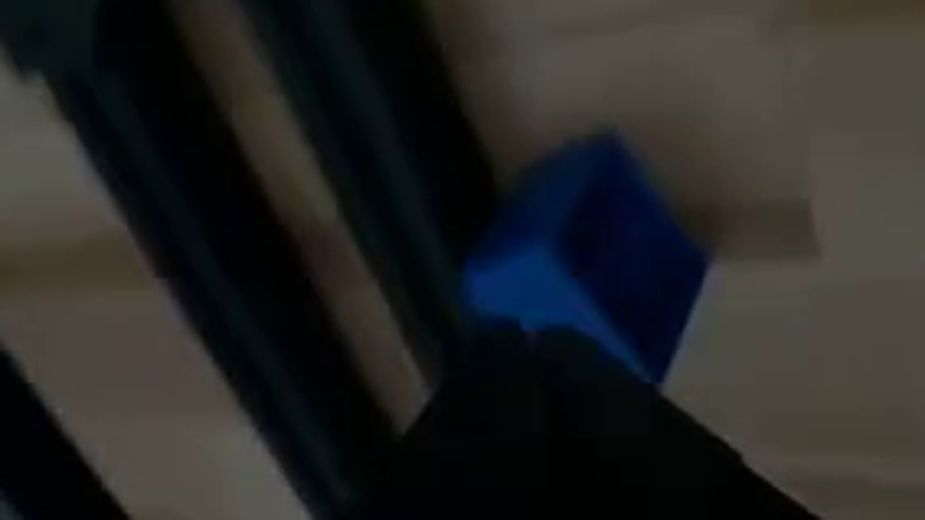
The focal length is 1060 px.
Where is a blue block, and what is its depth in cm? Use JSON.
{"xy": [589, 256], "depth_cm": 16.3}
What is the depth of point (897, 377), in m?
0.182
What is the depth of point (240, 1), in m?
0.169
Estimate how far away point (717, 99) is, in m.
0.166
